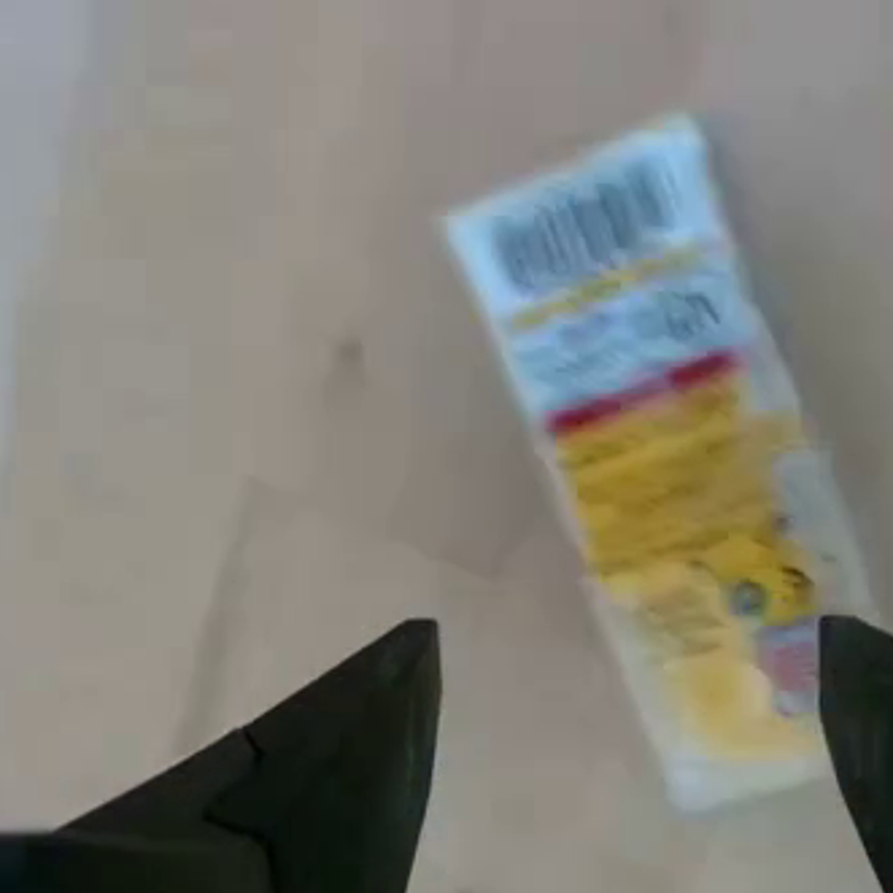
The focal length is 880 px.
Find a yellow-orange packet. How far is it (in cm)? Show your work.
Location: (656, 462)
Endpoints: (567, 166), (806, 779)
Apparent size = √((806 − 567)² + (779 − 166)²) = 658 px
Actual size ≈ 9.5 cm
Depth = focal length × actual size / apparent size = 880 × 9.5 / 658 = 12.7 cm
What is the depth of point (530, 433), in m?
0.131
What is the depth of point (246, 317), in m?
0.137
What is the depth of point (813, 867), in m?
0.132
